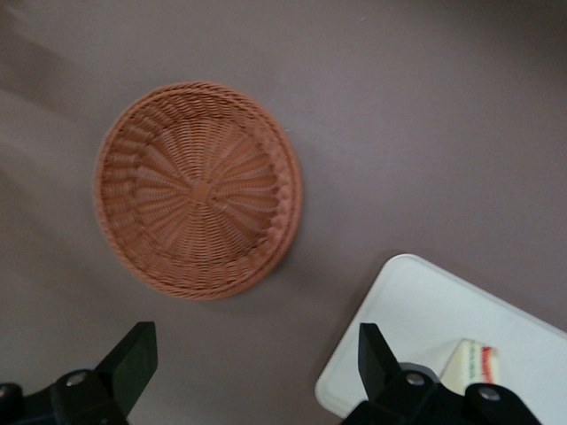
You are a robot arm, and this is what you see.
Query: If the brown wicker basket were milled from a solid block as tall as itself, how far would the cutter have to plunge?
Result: 4.6 cm.
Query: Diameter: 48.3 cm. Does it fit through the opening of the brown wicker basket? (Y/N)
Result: N.
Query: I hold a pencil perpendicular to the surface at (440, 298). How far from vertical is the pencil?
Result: 1°.
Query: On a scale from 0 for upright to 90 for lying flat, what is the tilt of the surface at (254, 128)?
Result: 29°.
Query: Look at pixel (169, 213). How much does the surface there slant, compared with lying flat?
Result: 1°.
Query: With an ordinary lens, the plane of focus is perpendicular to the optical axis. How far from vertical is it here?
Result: 82°.
